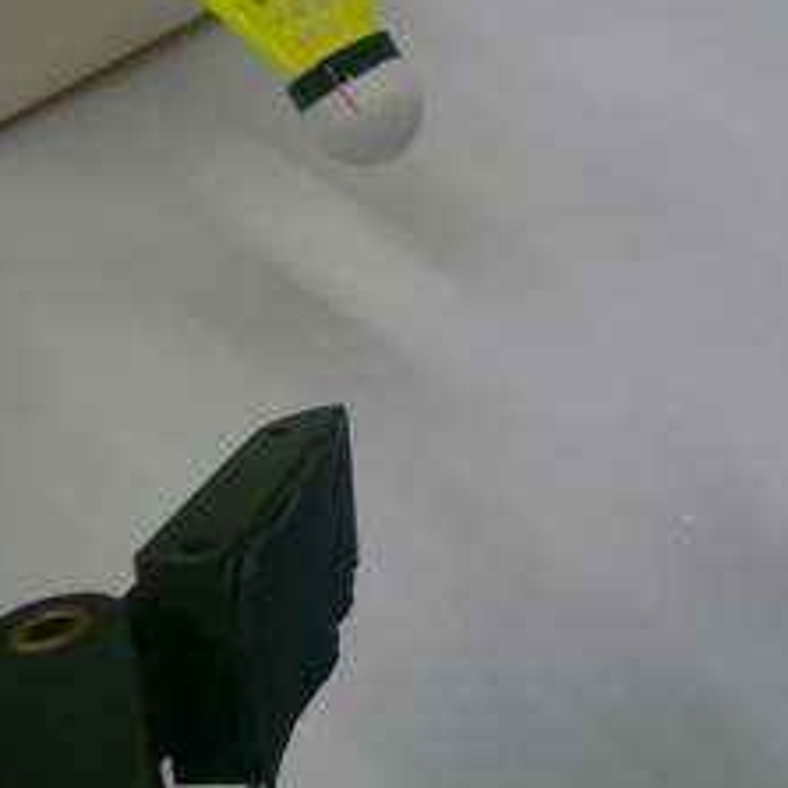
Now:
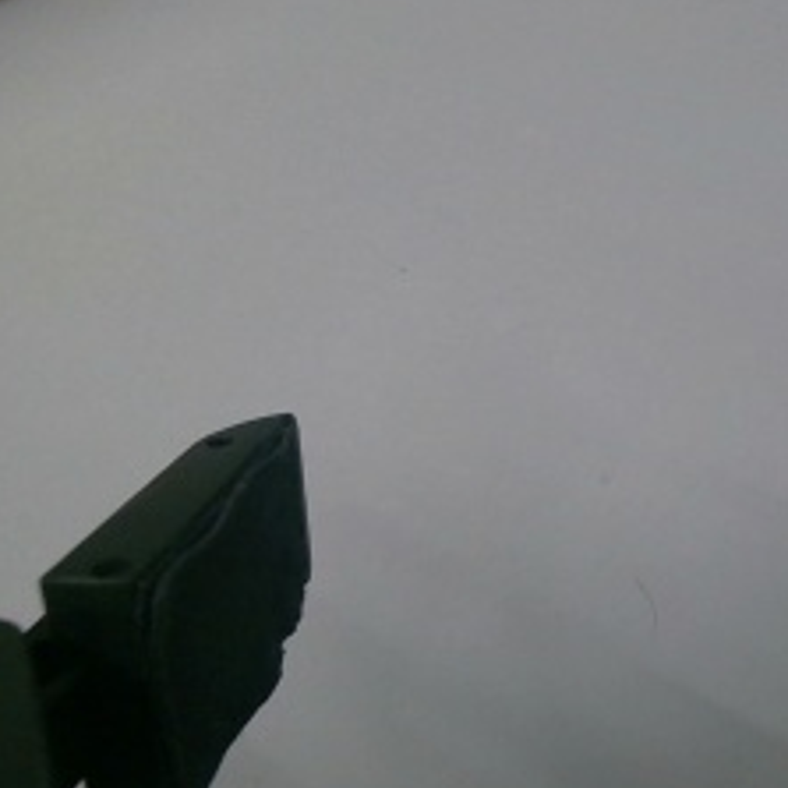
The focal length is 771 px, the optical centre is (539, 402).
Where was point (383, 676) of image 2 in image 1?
out of view
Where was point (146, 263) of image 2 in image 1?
[410, 444]
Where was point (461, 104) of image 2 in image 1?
[738, 255]
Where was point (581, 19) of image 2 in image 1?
out of view
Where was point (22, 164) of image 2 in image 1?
[274, 271]
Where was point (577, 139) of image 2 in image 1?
out of view
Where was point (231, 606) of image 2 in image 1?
on the gripper
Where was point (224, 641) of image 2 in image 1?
on the gripper
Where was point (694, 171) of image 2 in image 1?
out of view
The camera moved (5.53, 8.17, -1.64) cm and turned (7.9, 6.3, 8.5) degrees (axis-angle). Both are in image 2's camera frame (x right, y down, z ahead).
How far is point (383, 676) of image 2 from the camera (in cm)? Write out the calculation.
Match in image 1: out of view, so can't triangulate
Estimated depth ≈ 13.0 cm
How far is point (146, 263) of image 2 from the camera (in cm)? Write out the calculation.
Match in image 1: (410, 444)
Lens distortion: small
Without the rotation = (410, 444) rotated by (-7.9, -6.3, -8.5) degrees = (334, 580)
Shift in y = 580 − 263 = 317 px
Pixels from centre = 580 − 402 = 178 px
Depth = (focal length × move down − pixels from centre × move ahead) ÷ shift = (771 × 8.17 − 178 × (-1.64)) ÷ 317 = (6299.07 − (-291.92)) ÷ 317 = 6590.99 ÷ 317 = 20.8 cm
